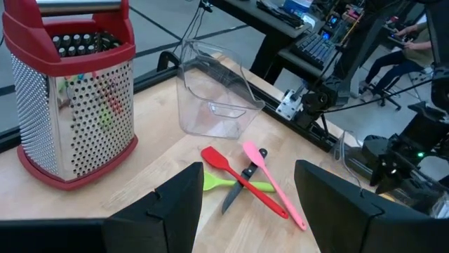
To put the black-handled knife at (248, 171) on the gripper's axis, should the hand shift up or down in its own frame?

Down.

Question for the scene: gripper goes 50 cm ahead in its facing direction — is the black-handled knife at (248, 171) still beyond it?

No.

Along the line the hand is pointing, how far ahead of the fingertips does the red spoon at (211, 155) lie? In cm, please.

32.8 cm.

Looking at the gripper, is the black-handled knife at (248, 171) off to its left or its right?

Right.

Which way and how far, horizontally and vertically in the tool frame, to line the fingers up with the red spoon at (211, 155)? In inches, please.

Left 1.7 in; down 6.2 in.

